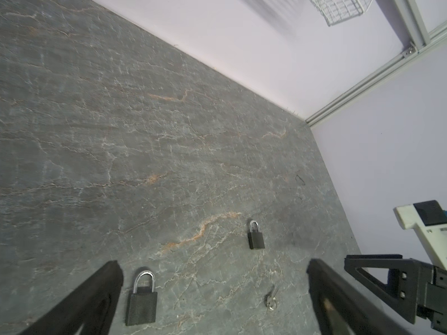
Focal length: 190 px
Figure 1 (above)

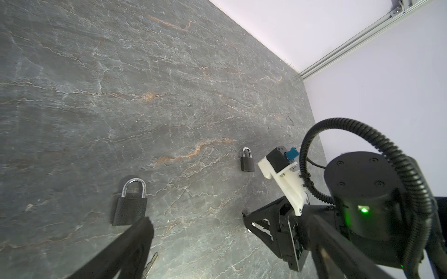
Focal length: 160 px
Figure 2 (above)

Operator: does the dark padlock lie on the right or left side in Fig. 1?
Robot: left
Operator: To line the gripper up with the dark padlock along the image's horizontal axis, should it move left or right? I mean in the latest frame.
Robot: left
